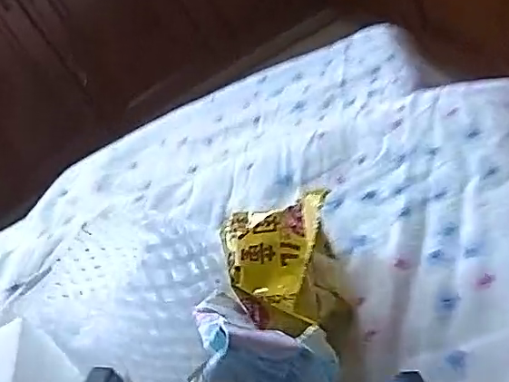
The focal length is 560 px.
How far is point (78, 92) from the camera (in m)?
1.41
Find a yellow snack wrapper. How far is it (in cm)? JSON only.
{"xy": [277, 253], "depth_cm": 20.0}
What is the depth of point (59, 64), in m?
1.36
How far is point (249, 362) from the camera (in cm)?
14.7
